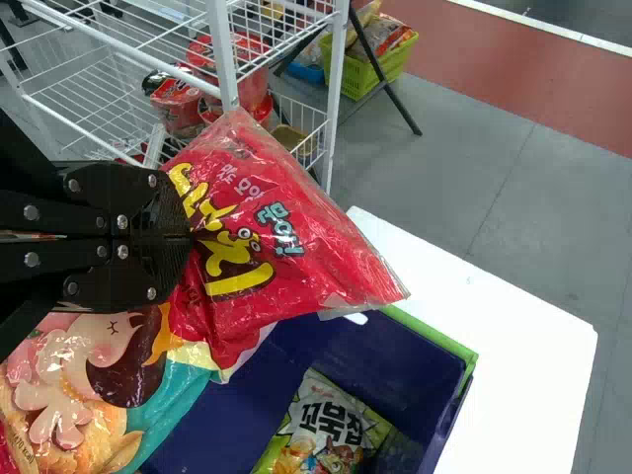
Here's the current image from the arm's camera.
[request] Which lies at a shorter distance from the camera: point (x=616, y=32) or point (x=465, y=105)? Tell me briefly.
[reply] point (x=465, y=105)
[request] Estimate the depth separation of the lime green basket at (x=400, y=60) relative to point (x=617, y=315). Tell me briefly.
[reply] Roughly 50 centimetres farther from the camera.
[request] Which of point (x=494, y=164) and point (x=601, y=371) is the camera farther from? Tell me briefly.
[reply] Point (x=494, y=164) is the farther one.
